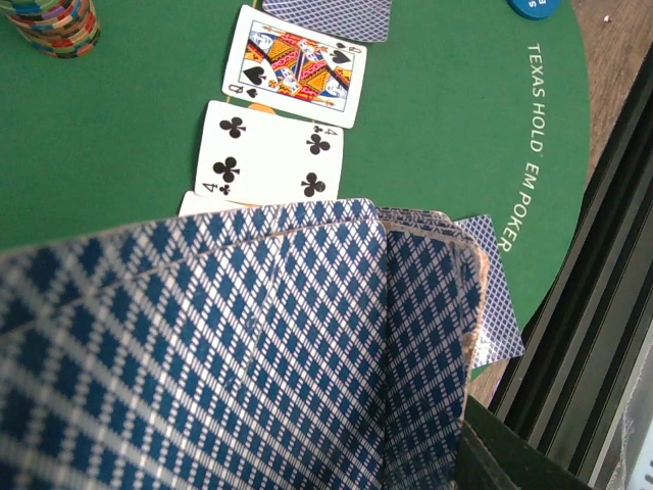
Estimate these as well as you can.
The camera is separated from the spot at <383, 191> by 10.4 in.
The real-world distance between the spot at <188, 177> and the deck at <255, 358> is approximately 8.0 in.
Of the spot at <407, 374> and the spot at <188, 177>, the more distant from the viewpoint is the spot at <188, 177>.
